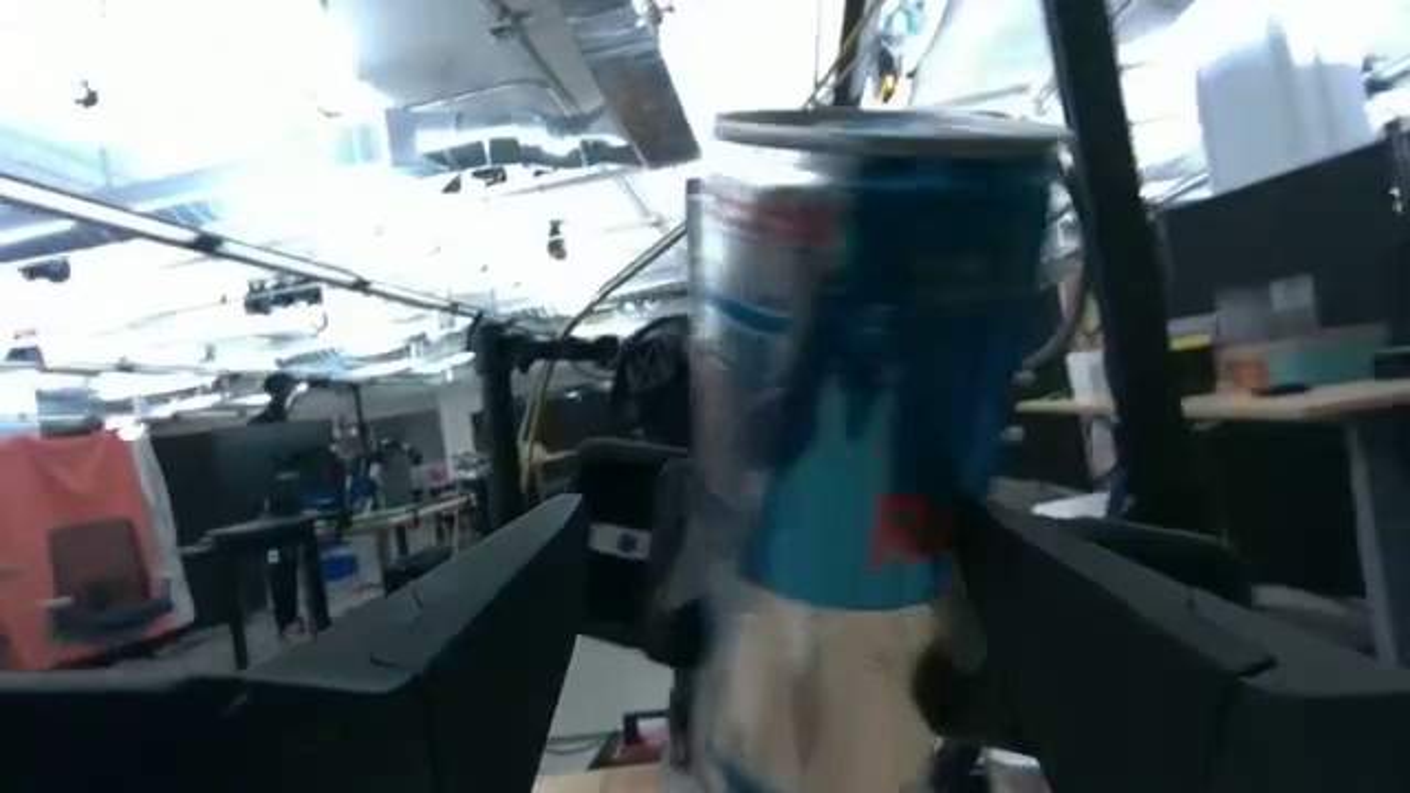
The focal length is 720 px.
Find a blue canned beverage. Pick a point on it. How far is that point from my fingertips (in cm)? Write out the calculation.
Where the fingertips would meet: at (777, 527), depth ~ 11.0 cm
Blue canned beverage: at (873, 210), depth ~ 8.5 cm
Forward = object depth - fingertip depth = 8.5 - 11.0 = -2.5 cm
Right of the fingertips ~ 0.9 cm
Down from the fingertips ~ -4.2 cm
Distance = sqrt(forward**2 + right**2 + down**2) = sqrt((-2.5)**2 + 0.9**2 + (-4.2)**2) = 5.0 cm
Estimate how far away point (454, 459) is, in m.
4.95
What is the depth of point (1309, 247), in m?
2.11
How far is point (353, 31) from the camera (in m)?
2.92
